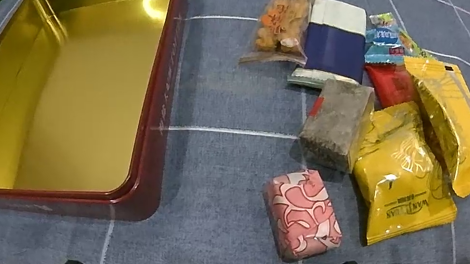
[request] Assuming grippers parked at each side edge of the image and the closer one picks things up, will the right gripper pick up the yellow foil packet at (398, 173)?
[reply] Yes
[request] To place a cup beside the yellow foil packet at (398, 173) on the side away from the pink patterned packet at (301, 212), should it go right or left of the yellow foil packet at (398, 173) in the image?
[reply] Right
